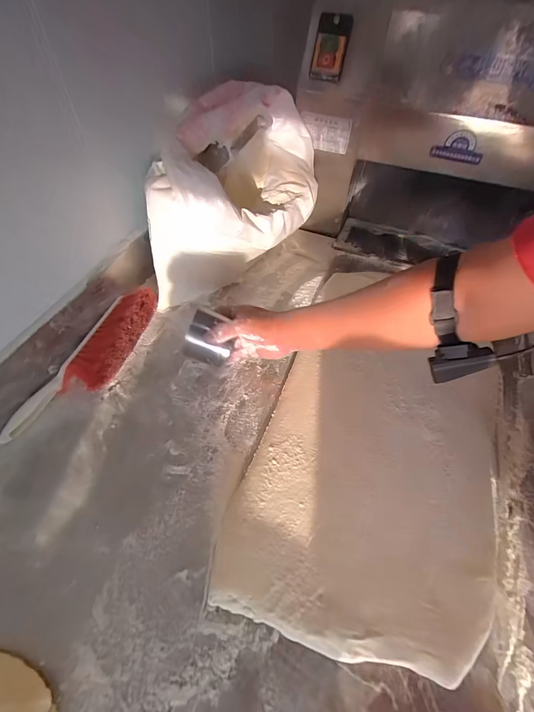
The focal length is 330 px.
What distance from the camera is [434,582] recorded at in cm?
39.1

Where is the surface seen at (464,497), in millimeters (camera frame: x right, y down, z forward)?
(270, 194, 451)

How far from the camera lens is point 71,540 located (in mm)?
430

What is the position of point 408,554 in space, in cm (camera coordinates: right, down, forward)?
(17.4, 24.4, 40.7)

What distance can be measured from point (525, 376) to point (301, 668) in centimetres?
58.1

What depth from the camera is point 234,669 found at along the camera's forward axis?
356mm

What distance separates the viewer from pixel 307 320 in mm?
455

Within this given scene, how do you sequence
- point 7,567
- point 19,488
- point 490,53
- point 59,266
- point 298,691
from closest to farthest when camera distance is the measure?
point 298,691
point 7,567
point 19,488
point 490,53
point 59,266

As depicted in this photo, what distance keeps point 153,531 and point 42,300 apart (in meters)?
0.85

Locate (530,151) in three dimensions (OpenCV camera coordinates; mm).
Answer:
(495, -385, 622)

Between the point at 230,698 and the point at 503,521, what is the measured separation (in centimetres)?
39.7

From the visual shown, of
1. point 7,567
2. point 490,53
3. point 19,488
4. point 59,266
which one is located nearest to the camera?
point 7,567

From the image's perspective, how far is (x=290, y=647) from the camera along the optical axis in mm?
367

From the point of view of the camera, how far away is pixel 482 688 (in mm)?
353

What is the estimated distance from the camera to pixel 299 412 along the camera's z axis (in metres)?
0.52

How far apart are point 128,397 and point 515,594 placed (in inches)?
23.49

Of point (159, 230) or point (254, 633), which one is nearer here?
point (254, 633)

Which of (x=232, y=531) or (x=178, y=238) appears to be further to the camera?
(x=178, y=238)

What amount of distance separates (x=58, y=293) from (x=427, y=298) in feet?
3.36

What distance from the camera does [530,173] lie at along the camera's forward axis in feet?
2.13

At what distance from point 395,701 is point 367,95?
0.91m

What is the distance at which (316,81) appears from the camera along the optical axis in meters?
0.64
